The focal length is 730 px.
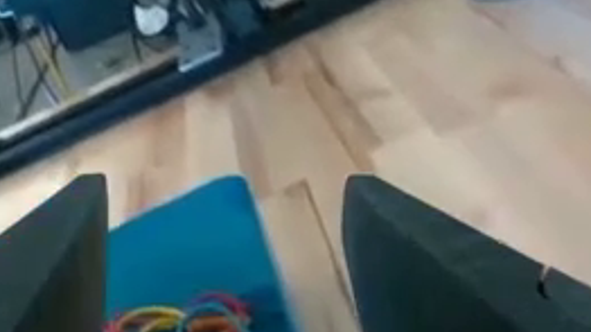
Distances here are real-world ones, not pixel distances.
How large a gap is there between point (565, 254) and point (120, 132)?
1.609 feet

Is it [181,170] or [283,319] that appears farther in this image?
[181,170]

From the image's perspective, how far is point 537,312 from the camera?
2.84 inches

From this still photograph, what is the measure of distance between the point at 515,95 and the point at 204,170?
0.243 metres

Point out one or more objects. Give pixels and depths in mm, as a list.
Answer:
- bin (222, 220): 412 mm

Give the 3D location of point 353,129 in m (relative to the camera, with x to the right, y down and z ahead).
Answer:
(0.040, -0.028, 0.556)

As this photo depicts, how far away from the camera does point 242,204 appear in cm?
41.0

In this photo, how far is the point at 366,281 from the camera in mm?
101

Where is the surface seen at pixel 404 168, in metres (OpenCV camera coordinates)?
(0.066, 0.000, 0.486)

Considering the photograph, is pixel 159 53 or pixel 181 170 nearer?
pixel 181 170

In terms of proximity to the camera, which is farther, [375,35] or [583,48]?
[375,35]

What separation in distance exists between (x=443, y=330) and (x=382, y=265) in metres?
0.015

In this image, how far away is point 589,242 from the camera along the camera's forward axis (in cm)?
37.5

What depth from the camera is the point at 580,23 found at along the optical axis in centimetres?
55.0

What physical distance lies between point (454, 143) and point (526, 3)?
0.612 ft

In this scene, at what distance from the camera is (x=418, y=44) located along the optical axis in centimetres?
63.3

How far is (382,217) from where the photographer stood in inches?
3.75

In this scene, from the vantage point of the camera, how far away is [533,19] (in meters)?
0.583
